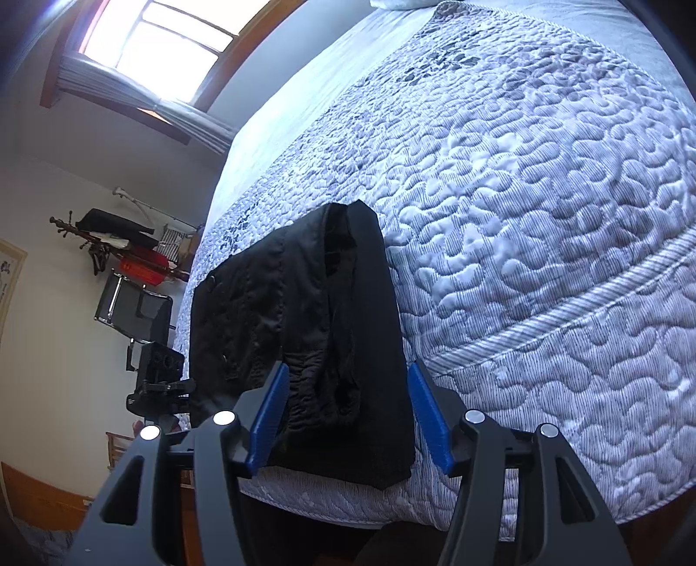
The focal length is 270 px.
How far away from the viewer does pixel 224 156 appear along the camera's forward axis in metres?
1.890

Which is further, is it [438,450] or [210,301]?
[210,301]

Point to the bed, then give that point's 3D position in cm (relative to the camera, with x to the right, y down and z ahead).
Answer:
[543,208], at (14.1, -6.3, 14.6)

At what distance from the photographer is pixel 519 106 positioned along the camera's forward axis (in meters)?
0.170

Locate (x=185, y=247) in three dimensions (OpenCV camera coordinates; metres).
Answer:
(-1.675, -0.495, 2.370)

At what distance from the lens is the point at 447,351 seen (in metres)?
0.187

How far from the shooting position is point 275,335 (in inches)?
6.90

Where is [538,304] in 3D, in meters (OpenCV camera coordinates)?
(0.130, 0.006, 0.147)

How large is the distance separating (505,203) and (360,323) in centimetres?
14.2

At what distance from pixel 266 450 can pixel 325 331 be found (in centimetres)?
8.3

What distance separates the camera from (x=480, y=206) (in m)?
0.185

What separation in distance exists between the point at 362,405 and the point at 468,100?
32.5 centimetres

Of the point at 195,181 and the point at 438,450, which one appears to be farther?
the point at 195,181

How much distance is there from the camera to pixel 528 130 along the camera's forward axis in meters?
0.161

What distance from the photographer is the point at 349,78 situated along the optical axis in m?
0.551

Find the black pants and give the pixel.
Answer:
(299, 344)

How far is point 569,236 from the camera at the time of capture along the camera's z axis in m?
0.132

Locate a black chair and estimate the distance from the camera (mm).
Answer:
(134,309), 1672 mm

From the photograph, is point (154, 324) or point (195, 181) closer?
point (154, 324)

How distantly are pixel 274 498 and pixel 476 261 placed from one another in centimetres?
35.6
